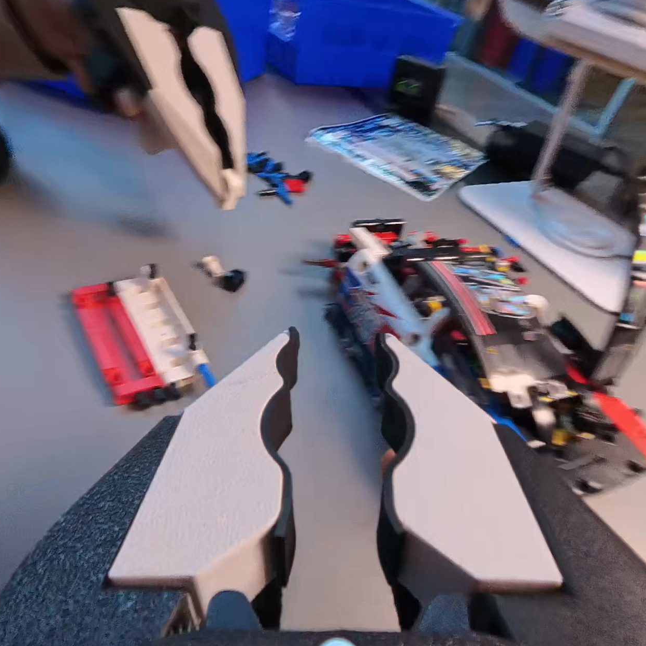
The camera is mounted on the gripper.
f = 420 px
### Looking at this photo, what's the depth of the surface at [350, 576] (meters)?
I'd say 0.165 meters.

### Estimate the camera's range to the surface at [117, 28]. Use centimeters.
About 24.7 centimeters.

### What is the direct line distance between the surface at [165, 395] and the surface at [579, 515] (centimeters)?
Looks like 19.5 centimeters.

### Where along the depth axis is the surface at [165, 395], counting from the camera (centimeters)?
21.6 centimeters from the camera.

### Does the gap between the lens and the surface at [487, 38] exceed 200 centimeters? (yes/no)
Yes

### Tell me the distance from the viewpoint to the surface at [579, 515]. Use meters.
About 0.067 meters.

